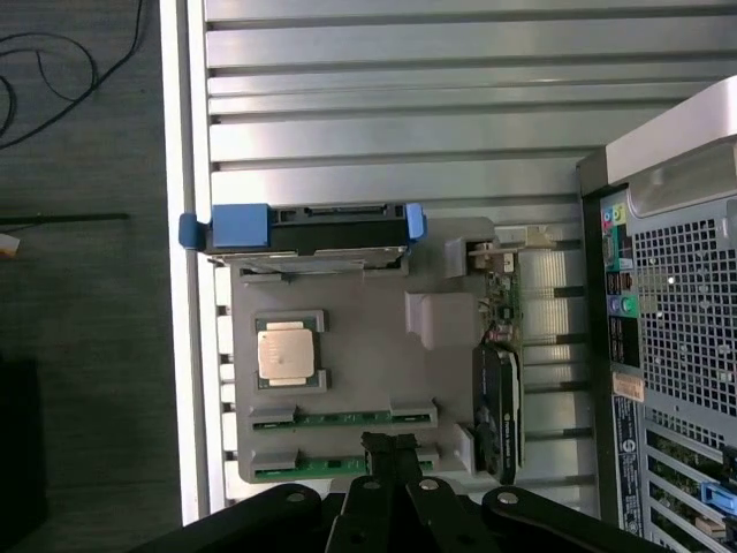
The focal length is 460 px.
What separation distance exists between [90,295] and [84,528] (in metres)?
0.615

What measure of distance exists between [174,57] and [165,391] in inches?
40.25

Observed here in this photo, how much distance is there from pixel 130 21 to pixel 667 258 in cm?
146.5

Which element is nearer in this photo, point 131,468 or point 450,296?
point 450,296

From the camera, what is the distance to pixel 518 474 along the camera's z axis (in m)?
0.377

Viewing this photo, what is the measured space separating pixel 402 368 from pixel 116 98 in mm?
1263

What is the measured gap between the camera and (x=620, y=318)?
34.9 centimetres

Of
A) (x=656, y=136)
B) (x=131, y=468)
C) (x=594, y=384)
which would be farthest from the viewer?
(x=131, y=468)

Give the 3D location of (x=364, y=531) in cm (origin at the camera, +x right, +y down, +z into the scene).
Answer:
(-0.1, 4.7, 8.4)

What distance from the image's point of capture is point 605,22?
0.388 m

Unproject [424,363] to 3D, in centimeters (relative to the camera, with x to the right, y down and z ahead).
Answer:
(4.6, 6.7, 37.0)

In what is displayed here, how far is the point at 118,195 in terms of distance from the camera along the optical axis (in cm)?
122.1

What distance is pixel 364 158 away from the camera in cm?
38.3

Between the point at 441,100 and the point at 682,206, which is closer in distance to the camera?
the point at 682,206

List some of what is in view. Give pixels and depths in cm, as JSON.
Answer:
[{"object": "graphics card", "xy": [498, 408], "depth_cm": 30.0}, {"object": "square chip", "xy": [286, 351], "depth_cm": 35.4}, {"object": "hard drive", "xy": [305, 236], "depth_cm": 22.2}, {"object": "ram", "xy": [340, 418], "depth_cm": 35.5}, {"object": "gray tray", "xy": [358, 358], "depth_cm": 36.8}]

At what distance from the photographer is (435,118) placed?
15.11 inches

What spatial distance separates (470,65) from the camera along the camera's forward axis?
38.8 cm

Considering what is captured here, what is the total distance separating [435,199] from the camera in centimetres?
38.2
